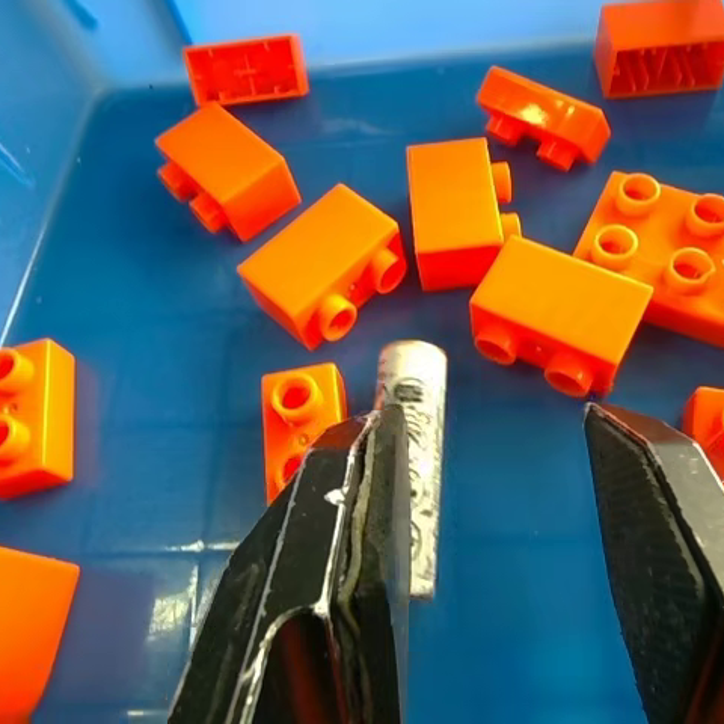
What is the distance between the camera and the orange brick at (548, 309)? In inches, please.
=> It's 5 inches away.
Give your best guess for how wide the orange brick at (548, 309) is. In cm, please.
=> 3 centimetres
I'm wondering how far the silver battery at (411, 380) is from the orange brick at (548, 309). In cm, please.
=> Straight line: 3 centimetres.
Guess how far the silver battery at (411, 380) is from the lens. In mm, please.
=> About 107 millimetres from the camera.
